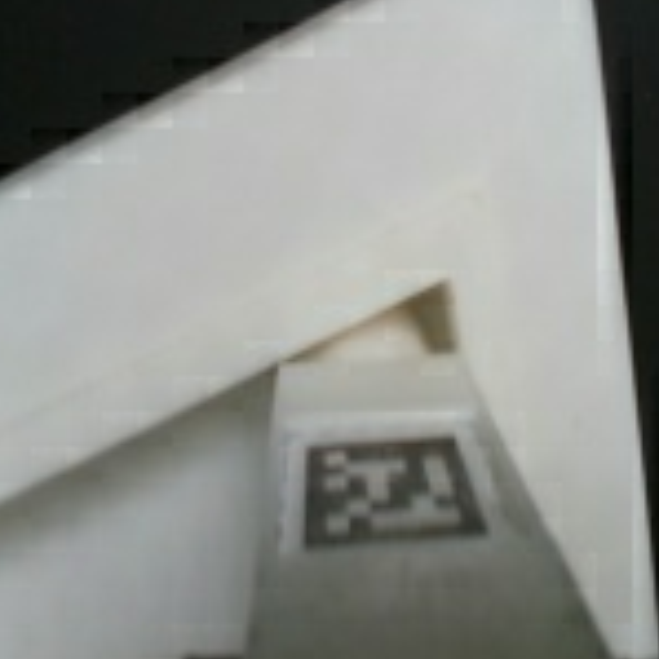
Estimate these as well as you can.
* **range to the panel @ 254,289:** 11.0 cm.
